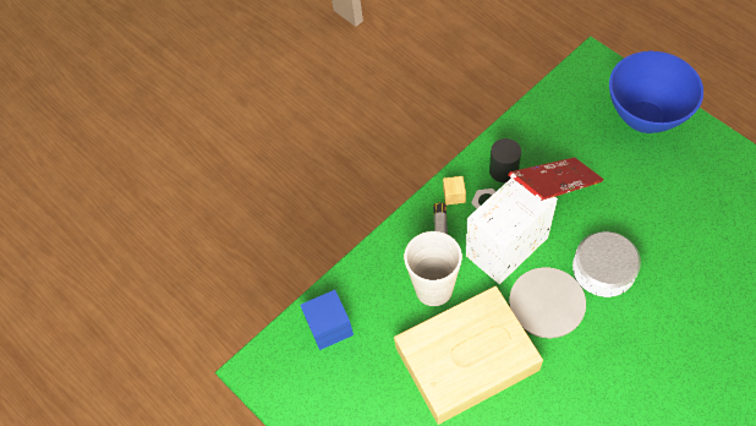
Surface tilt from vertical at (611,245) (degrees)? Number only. 90
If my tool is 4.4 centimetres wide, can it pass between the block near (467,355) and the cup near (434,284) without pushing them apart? nope
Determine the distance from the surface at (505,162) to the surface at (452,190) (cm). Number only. 8.4
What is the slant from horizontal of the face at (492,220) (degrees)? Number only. 0
